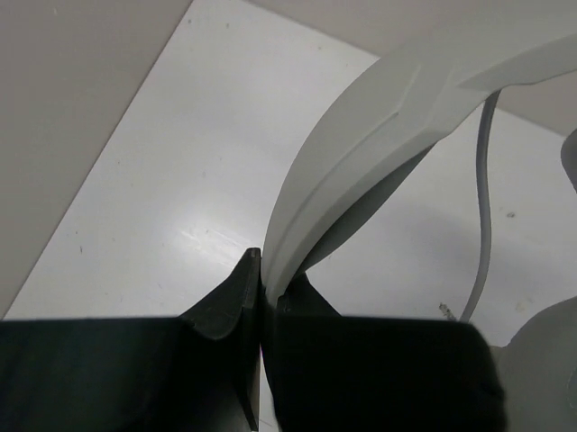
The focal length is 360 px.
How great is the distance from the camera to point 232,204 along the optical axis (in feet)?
1.649

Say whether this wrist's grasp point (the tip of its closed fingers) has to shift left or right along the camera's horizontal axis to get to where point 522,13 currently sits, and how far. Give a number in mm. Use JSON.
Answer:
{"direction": "right", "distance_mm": 60}

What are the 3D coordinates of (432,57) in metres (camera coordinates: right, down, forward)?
(0.036, -0.040, 0.087)

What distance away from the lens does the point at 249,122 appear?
52.3 cm

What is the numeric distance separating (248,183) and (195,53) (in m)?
0.225

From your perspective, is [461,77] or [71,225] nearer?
[461,77]

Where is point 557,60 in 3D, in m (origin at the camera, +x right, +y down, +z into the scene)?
(0.058, -0.034, 0.075)

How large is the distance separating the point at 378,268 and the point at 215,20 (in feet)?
1.490

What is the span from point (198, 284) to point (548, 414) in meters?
0.415

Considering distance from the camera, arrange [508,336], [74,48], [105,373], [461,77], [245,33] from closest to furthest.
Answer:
[105,373], [461,77], [74,48], [508,336], [245,33]

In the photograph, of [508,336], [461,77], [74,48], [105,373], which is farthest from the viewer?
[508,336]

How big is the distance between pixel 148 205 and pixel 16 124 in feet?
0.583

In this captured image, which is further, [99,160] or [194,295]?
[99,160]

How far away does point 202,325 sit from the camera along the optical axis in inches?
2.93

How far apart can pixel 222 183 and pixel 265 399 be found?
422 millimetres

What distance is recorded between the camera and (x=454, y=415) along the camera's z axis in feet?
0.098

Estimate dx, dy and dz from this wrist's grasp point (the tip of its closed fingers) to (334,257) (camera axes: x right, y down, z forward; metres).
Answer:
(0.069, 0.037, 0.339)

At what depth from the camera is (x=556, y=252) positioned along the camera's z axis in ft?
1.591

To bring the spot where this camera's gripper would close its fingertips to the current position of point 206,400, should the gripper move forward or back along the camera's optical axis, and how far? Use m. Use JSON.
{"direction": "back", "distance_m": 0.094}

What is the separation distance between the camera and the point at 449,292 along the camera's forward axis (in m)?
0.479

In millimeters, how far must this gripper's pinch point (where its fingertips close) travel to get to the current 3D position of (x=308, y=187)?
60

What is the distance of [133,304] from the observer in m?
0.482

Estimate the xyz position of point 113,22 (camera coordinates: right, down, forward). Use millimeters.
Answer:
(-220, -246, 438)

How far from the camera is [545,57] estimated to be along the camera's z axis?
0.247ft

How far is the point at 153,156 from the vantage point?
51.6 centimetres

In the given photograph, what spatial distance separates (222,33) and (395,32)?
0.854 ft
